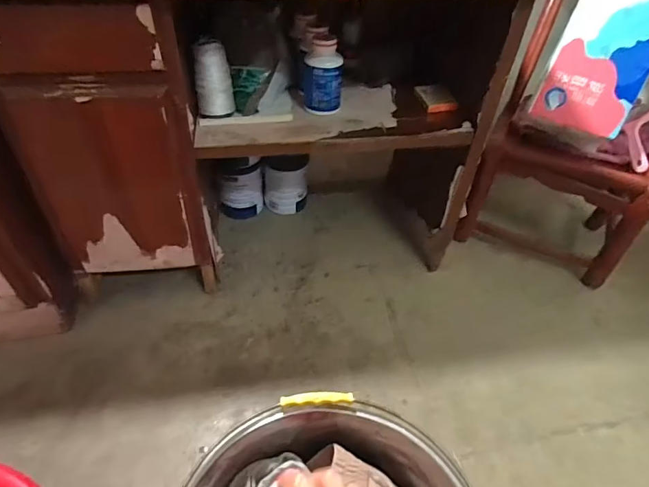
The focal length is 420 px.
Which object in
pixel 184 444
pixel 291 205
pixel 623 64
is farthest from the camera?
pixel 291 205

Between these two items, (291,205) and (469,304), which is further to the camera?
(291,205)

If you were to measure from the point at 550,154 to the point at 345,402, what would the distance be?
87.3 cm

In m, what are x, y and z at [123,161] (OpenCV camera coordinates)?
(-0.349, -0.141, 0.726)

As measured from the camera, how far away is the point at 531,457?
79.2 centimetres

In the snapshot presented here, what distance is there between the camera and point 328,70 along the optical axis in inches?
31.17

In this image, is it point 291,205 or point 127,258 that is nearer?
point 127,258

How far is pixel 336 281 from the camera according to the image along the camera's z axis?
3.343 ft

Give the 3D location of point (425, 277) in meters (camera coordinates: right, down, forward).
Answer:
(0.247, 0.085, 1.053)

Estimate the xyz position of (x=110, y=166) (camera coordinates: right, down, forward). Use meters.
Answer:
(-0.377, -0.135, 0.736)

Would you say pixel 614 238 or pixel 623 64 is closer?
pixel 623 64

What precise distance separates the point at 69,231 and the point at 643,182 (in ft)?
3.83

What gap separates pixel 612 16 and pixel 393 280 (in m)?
0.70

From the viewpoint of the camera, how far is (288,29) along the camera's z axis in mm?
888

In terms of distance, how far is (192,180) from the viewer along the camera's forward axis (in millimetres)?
785

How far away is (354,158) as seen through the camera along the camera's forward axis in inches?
49.51

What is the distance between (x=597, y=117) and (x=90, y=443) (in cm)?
116.9

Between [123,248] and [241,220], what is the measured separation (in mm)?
416

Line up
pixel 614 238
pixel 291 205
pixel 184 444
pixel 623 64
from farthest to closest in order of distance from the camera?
pixel 291 205
pixel 614 238
pixel 623 64
pixel 184 444

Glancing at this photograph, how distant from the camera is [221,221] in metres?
1.21

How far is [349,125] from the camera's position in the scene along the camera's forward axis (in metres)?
0.83

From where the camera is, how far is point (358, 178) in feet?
4.21

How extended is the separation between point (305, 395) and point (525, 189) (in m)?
1.12
